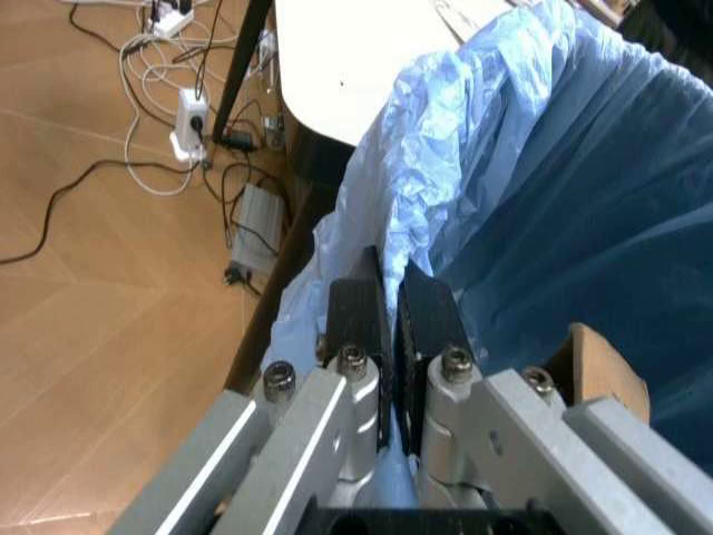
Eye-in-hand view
depth to the light-blue bag @ (x=557, y=167) (centimetres): 19.3
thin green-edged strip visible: no
depth of point (x=114, y=258) (centimetres): 90.2
point (x=123, y=153) camera depth (centimetres): 104.8
